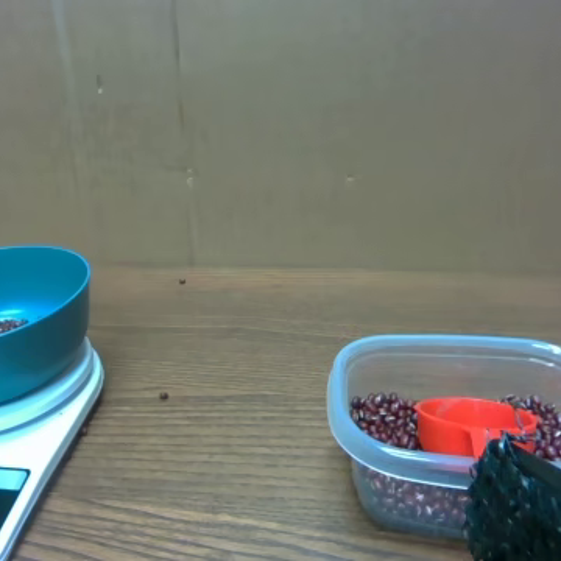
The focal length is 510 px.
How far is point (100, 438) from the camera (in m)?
0.38
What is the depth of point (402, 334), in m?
0.48
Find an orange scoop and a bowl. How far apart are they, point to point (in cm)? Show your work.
Orange scoop: at (460, 421), depth ≈ 30.4 cm
Bowl: at (7, 282), depth ≈ 45.4 cm
Offset in the image plane ≈ 35.1 cm
Depth offset = 45.4 - 30.4 = 15.0 cm
Total distance = sqrt(offset in the image plane^2 + depth offset^2) = sqrt(35.1^2 + 15.0^2) = 38.2 cm
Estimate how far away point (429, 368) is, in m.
0.34
